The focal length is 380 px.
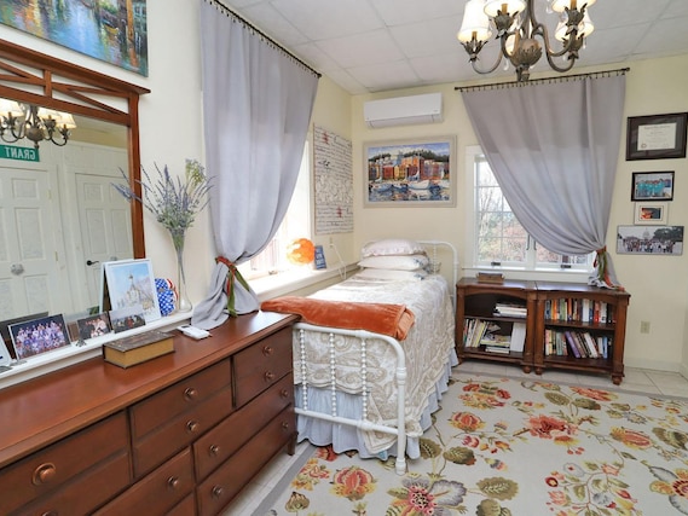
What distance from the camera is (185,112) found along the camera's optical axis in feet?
6.66

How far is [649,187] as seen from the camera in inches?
123

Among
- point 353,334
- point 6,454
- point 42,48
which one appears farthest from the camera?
point 353,334

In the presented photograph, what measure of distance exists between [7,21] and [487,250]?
361 cm

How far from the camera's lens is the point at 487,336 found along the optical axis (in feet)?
11.5

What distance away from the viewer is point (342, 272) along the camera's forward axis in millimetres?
3799

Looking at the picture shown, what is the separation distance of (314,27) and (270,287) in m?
1.77

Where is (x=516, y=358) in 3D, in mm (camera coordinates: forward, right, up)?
(3282, 1512, -877)

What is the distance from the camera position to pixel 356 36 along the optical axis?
2.69 m

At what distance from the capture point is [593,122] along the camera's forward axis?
315cm

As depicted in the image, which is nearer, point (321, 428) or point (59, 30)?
point (59, 30)

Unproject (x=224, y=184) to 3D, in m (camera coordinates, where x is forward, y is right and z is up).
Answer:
(2.17, -0.67, 0.42)

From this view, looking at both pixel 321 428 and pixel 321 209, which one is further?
pixel 321 209

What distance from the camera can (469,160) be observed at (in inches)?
144

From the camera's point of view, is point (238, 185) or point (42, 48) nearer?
point (42, 48)

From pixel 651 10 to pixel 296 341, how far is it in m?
2.97

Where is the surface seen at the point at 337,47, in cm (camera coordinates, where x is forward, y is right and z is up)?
(286, -4, 158)

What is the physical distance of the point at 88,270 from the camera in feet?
5.19

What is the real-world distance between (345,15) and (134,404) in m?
2.41

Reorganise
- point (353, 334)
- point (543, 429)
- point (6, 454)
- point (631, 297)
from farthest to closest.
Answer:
point (631, 297)
point (543, 429)
point (353, 334)
point (6, 454)

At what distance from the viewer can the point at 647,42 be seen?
2763mm

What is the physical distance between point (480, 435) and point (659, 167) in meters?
2.69

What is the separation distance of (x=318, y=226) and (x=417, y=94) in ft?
5.40
